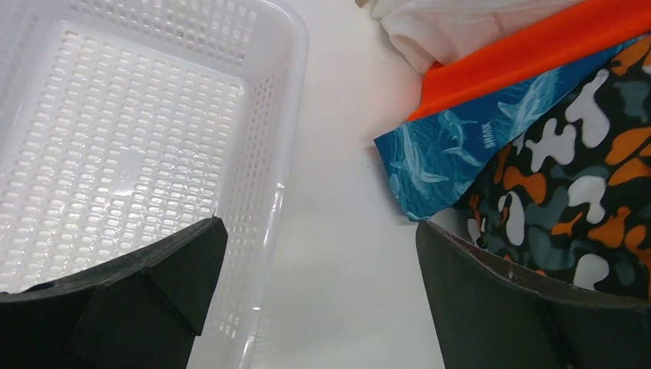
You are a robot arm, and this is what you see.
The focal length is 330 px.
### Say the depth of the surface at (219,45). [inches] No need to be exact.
14

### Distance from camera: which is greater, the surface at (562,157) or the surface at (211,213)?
surface at (211,213)

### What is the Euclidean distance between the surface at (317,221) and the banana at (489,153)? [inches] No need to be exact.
Not in view

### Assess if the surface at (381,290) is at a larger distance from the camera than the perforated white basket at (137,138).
Yes

